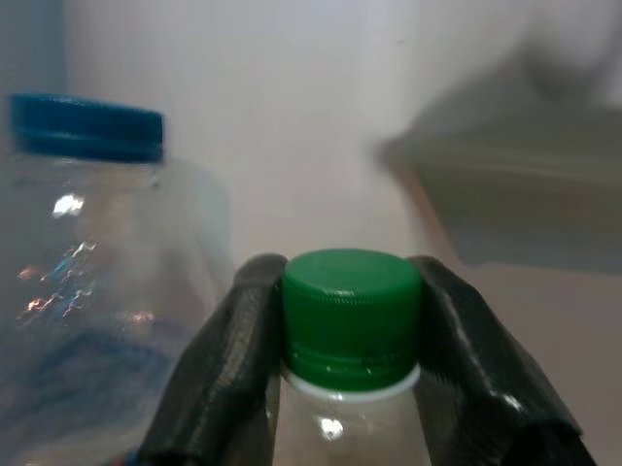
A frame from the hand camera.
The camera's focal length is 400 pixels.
Work out how far the spot at (258, 307) is from the camera's viewpoint. [cm]
7.0cm.
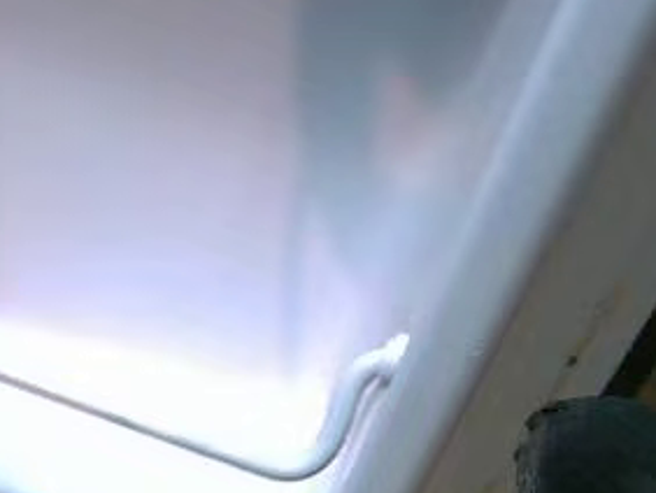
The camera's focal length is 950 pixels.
Work out how far the spot at (319, 301) is from the camera's viewpoint. [cm]
21.6cm.
